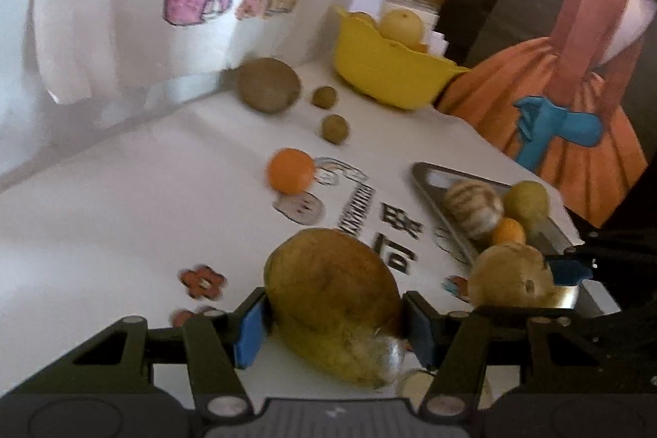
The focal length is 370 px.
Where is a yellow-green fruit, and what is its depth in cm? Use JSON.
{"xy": [334, 298], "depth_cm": 12.7}
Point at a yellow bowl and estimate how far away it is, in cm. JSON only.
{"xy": [401, 78], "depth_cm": 47.4}
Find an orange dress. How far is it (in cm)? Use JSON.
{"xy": [557, 67], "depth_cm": 72.7}
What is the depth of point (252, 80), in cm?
32.2
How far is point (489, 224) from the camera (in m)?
0.291
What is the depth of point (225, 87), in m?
0.339
